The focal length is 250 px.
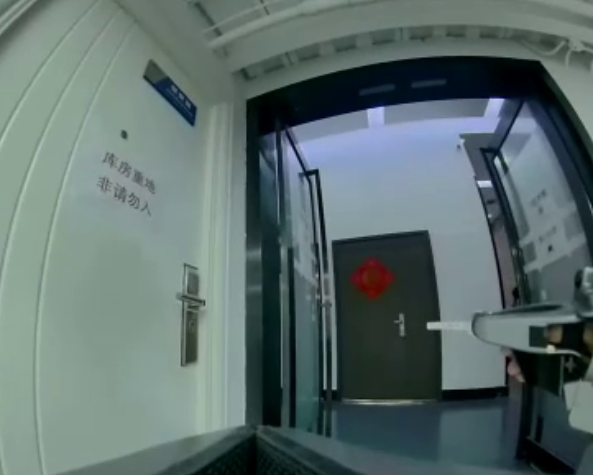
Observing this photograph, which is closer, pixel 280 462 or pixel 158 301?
pixel 280 462

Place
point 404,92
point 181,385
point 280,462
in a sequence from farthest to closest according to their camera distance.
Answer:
point 404,92, point 181,385, point 280,462

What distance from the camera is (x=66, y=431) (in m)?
0.254

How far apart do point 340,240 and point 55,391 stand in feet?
12.371

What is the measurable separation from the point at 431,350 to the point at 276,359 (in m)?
2.967

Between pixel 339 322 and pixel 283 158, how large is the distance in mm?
2616

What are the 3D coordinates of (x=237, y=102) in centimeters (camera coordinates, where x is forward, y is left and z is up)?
(146.3, 33.0, 83.6)

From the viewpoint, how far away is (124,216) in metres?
0.566

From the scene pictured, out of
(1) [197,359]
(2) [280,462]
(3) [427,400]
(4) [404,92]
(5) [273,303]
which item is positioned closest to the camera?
(2) [280,462]

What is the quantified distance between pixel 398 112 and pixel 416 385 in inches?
168.80

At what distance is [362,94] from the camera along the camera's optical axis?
1.549m

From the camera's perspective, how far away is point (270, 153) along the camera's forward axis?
147.5 centimetres

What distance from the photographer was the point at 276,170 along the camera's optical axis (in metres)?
1.437

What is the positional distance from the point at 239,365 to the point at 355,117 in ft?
14.631

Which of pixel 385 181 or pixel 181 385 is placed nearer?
pixel 181 385

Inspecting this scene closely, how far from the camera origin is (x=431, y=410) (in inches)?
99.74

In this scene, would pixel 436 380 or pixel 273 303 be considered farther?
pixel 436 380

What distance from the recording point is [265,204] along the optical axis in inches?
50.55

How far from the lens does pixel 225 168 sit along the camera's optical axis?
1.082 meters

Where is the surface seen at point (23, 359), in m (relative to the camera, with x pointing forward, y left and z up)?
(0.239, 0.476, -0.185)

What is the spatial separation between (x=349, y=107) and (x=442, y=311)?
290.8cm

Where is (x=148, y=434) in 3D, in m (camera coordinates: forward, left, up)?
(0.436, 0.378, -0.504)

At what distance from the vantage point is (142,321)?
0.540 m
